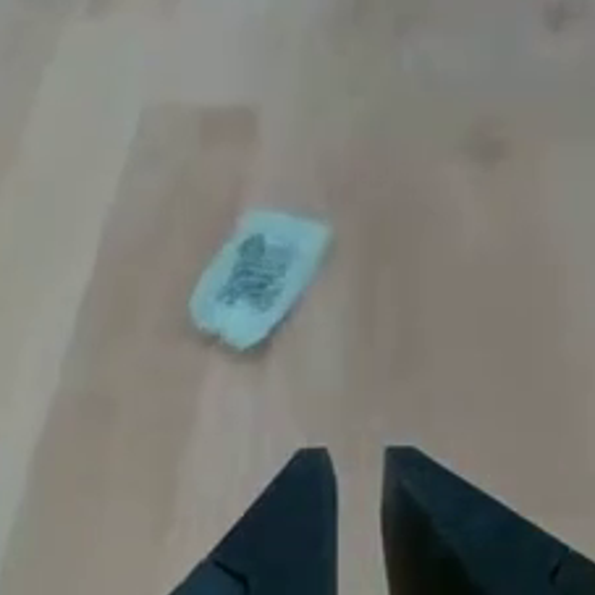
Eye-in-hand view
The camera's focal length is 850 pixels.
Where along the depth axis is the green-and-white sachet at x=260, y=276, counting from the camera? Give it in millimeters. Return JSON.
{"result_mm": 288}
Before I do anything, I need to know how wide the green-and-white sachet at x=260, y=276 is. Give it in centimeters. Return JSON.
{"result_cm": 3.3}
